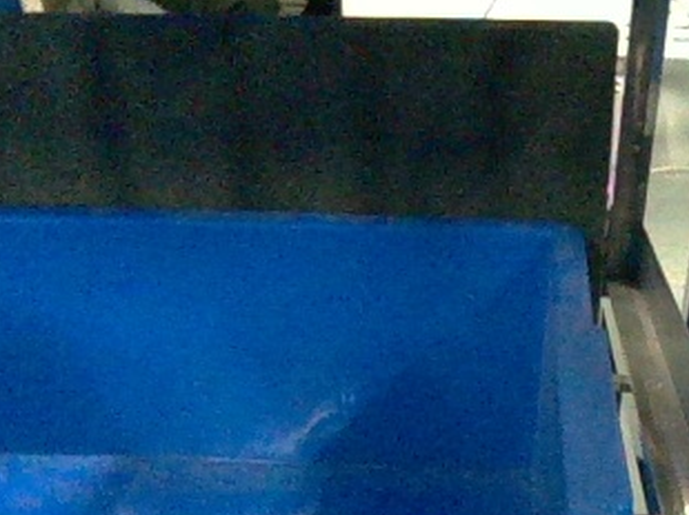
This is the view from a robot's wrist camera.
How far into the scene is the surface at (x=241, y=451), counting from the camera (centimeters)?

56.8 cm

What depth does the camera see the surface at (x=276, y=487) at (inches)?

21.5 in

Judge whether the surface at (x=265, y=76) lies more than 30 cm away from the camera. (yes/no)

yes

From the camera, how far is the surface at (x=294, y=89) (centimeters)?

48.5 cm

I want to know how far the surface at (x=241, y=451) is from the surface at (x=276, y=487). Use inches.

1.4 in

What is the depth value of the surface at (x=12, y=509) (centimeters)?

55.5 cm

